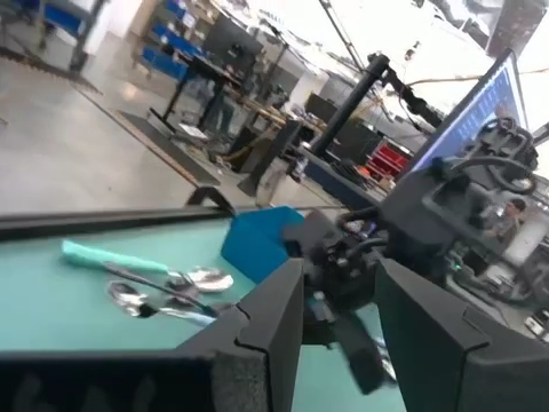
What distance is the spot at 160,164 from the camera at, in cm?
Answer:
342.0 cm.
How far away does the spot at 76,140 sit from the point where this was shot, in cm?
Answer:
289.7 cm.
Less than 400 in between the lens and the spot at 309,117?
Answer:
Yes.
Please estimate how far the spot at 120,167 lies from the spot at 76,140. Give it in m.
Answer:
0.385 m.
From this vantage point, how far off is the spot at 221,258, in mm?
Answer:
557 mm.
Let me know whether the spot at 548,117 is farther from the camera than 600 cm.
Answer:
No.
